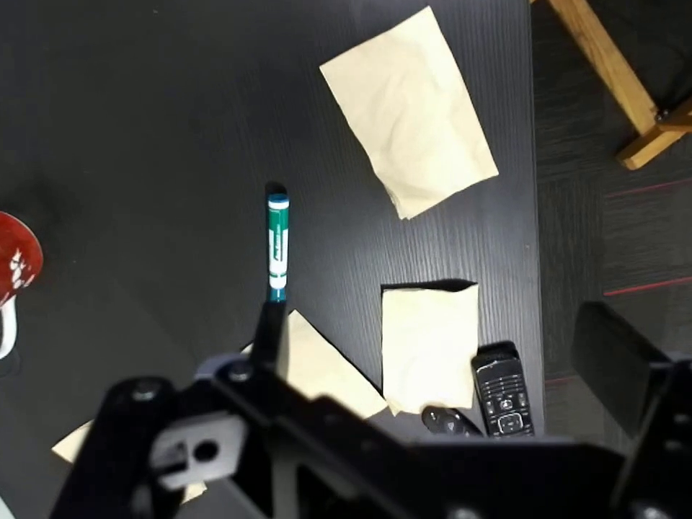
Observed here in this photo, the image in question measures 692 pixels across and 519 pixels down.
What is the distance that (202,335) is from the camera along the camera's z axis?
57.9 centimetres

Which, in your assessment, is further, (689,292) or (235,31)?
(689,292)

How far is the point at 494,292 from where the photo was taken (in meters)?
0.58

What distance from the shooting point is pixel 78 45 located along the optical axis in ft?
1.47

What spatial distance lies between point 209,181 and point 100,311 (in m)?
0.19

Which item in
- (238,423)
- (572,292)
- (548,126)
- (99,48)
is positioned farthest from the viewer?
(572,292)

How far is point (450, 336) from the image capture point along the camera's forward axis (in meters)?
0.60

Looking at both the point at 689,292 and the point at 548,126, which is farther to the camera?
the point at 689,292

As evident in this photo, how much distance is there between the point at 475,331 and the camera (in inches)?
23.56

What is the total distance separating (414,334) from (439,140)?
217 millimetres

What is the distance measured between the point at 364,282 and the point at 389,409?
177 mm

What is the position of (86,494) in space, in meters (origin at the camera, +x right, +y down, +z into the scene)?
(-0.040, 0.036, 0.080)

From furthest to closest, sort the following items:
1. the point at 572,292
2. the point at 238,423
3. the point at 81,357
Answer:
the point at 572,292, the point at 81,357, the point at 238,423

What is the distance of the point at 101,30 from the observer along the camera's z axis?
0.45 metres

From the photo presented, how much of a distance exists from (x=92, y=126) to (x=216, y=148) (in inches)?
4.42

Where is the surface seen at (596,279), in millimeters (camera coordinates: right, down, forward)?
(771, 61, 1655)

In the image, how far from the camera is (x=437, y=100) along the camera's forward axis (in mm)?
489

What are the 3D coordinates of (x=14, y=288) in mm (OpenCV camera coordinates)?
(-310, 27, 487)

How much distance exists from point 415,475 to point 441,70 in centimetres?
45.5

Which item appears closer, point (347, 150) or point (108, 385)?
point (347, 150)

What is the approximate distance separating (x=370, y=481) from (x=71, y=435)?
67.3 centimetres

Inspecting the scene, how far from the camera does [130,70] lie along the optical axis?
0.46 m

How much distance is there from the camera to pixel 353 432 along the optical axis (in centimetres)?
8.9
